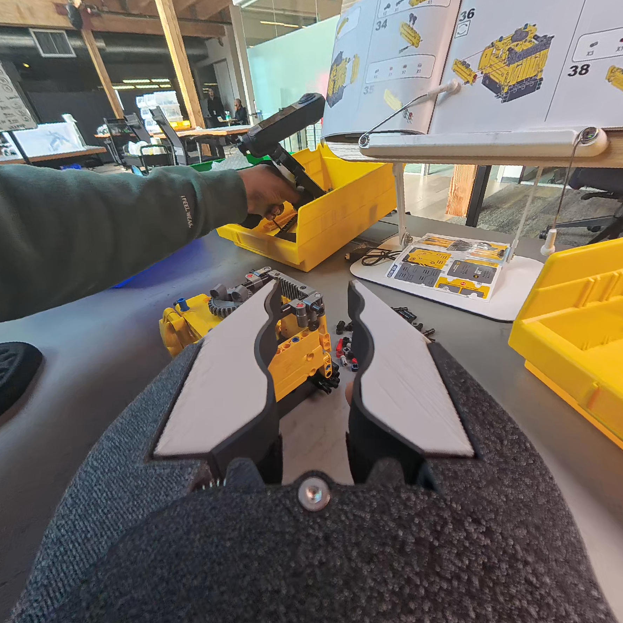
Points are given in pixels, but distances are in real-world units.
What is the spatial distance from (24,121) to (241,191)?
218.0 centimetres

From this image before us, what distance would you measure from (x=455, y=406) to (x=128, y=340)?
1.186ft

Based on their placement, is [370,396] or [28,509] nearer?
[370,396]

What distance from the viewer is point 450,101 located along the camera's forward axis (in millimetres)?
266

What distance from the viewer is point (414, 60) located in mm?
268

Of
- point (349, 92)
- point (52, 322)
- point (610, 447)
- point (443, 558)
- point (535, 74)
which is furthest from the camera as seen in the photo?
point (52, 322)

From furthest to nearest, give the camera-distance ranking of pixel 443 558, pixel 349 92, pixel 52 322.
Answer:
pixel 52 322 → pixel 349 92 → pixel 443 558

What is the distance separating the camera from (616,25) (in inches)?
7.91

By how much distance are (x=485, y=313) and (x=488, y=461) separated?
0.285 meters

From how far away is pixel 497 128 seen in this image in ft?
0.810

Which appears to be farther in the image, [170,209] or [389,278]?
[389,278]

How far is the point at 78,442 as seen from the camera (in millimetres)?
231

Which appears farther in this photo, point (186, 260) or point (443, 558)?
point (186, 260)

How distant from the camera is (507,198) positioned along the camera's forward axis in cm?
270.2

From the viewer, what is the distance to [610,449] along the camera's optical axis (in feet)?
0.599

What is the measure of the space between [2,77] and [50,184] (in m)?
2.224

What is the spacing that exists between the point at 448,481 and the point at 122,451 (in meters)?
0.070

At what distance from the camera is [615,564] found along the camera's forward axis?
0.458ft

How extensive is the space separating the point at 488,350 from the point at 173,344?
0.270 metres

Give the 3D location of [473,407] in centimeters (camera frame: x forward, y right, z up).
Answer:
(7.2, 4.2, -2.4)

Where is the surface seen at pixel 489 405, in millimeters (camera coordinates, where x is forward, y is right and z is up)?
(72, 46, -24)

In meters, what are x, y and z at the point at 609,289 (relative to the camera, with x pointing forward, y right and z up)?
(0.217, 0.235, 0.018)

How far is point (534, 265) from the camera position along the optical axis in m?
0.372
